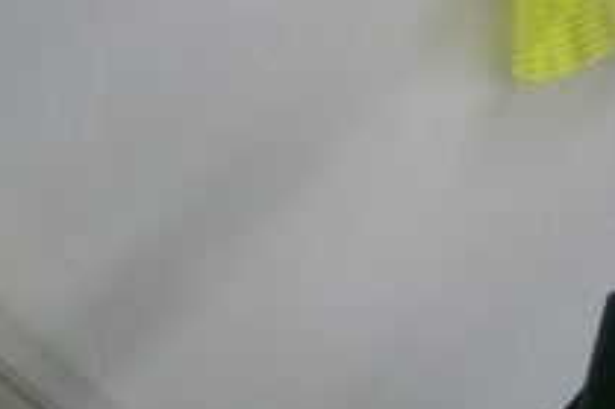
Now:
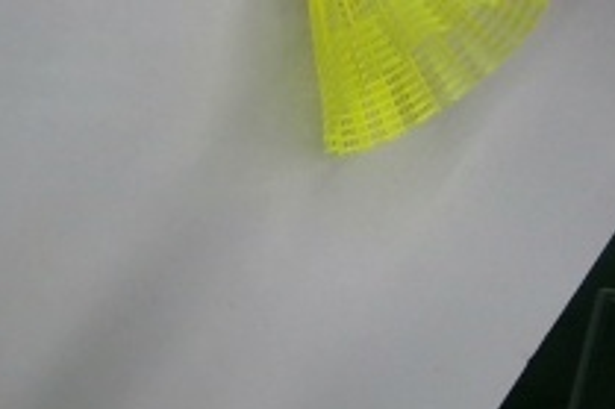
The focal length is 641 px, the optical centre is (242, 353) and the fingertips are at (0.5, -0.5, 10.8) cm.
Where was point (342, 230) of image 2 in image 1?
[508, 152]
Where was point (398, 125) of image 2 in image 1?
[570, 62]
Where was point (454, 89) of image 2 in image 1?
out of view
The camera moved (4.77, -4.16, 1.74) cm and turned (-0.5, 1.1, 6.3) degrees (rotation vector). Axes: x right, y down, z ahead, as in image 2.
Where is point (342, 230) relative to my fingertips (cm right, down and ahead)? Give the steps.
Match in image 1: (508, 152)
Lens distortion: small
With the camera's turn undone = (508, 152) rotated by (0.5, -1.1, -6.3) degrees = (471, 120)
Shift in x = 471 − 342 = 129 px
Pixels from centre = 471 − 242 = 229 px
Depth = (focal length × move right − pixels from centre × move ahead) ÷ shift = (641 × 4.77 − 229 × 1.74) ÷ 129 = (3057.57 − 398.46) ÷ 129 = 2659.11 ÷ 129 = 20.6 cm
Right of the camera = (x − centre x) × depth ÷ focal length = (342 − 242) × 20.6 ÷ 641 = 3.2 cm
Down from the camera = (y − centre y) × depth ÷ focal length = (230 − 353) × 20.6 ÷ 641 = -4.0 cm
Offset = (right, down, depth) − fingertips = (3.2, -4.0, 20.6) − (0.5, -0.5, 10.8) = (2.7, -3.5, 9.8) cm
If I closed now, would that point be between the fingertips? no
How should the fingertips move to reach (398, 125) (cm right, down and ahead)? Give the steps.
Match in image 1: (570, 62)
Lens distortion: small
With the camera's turn undone = (570, 62) rotated by (0.5, -1.1, -6.3) degrees = (522, 24)
Shift in x = 522 − 398 = 124 px
Pixels from centre = 522 − 242 = 280 px
Depth = (focal length × move right − pixels from centre × move ahead) ÷ shift = (641 × 4.77 − 280 × 1.74) ÷ 124 = (3057.57 − 487.2) ÷ 124 = 2570.37 ÷ 124 = 20.7 cm
Right of the camera = (x − centre x) × depth ÷ focal length = (398 − 242) × 20.7 ÷ 641 = 5.0 cm
Down from the camera = (y − centre y) × depth ÷ focal length = (125 − 353) × 20.7 ÷ 641 = -7.4 cm
Offset = (right, down, depth) − fingertips = (5.0, -7.4, 20.7) − (0.5, -0.5, 10.8) = (4.5, -6.9, 9.9) cm
If I closed now, would that point be between the fingertips? no
